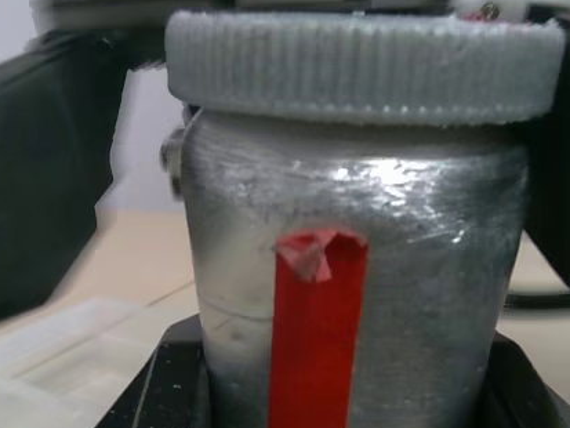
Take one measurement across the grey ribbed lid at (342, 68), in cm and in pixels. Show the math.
True size: about 4.3 cm
Edges: (168, 64), (558, 75)
Size in pixels = sqrt((558 - 168)^2 + (75 - 64)^2) = 390 px
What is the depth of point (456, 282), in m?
0.06
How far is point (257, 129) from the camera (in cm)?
6.0
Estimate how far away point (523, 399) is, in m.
0.07
